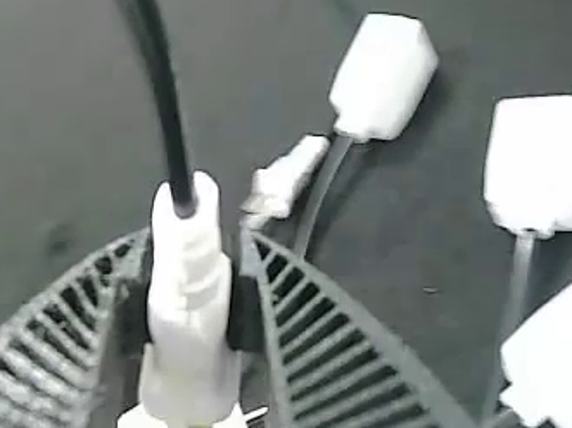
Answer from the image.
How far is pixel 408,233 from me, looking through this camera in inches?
12.1in
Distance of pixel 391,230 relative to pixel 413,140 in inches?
1.8in
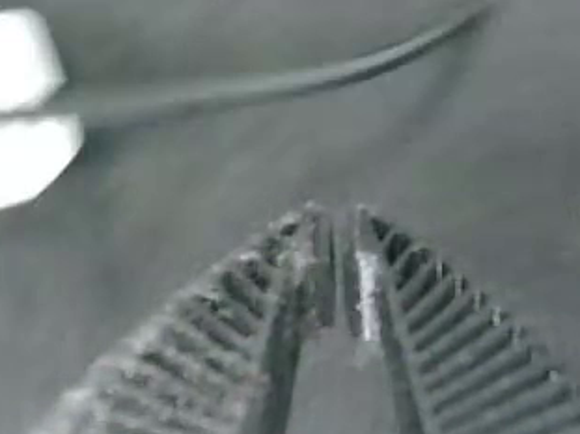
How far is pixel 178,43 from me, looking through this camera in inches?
6.5in
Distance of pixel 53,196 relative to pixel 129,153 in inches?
0.6in
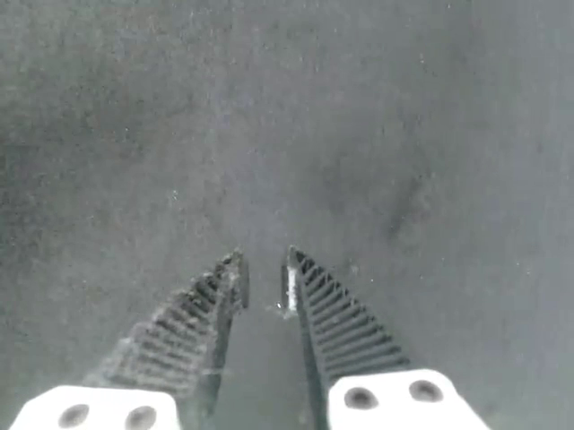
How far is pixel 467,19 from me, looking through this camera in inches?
8.7in
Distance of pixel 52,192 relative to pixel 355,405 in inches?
6.4in
